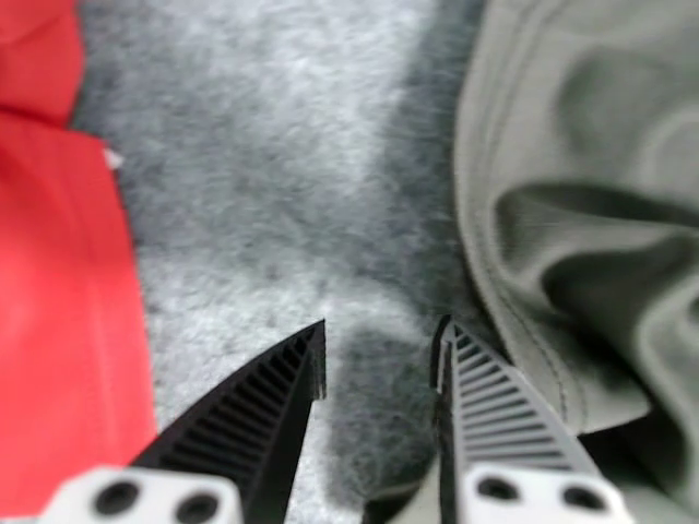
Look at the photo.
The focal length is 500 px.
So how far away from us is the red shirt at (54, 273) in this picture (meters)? 0.129
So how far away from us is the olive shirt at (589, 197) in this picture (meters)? 0.135
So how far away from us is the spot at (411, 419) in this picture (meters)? 0.154
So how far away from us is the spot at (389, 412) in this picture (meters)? 0.153
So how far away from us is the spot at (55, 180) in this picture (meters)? 0.125
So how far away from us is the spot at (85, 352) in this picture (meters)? 0.136
